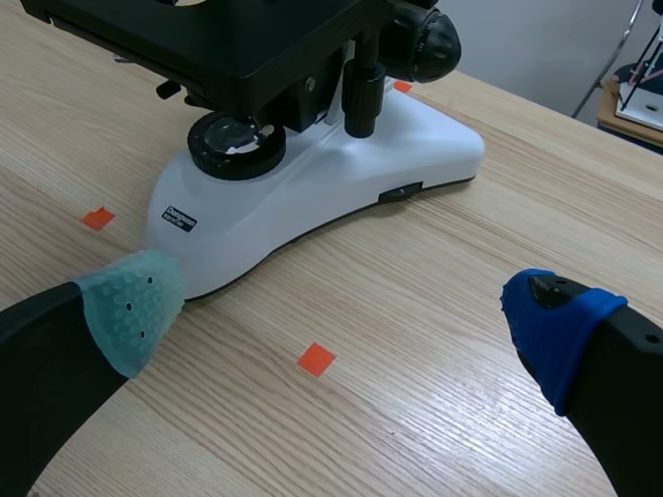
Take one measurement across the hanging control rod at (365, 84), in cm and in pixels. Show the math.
Actual size ≈ 2.5 cm
Endpoints: (342, 83), (382, 85)
Apparent size = sqrt((382 - 342)^2 + (85 - 83)^2) = 40 px
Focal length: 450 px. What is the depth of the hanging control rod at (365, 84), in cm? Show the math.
Depth = focal length * actual size / apparent size = 450 * 2.5 / 40 = 28.1 cm
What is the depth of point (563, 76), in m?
1.31
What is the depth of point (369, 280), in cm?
35.1
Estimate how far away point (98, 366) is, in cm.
9.3
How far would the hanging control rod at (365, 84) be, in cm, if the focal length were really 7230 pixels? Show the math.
Depth = focal length * actual size / apparent size = 7230 * 2.5 / 40 = 451.9 cm
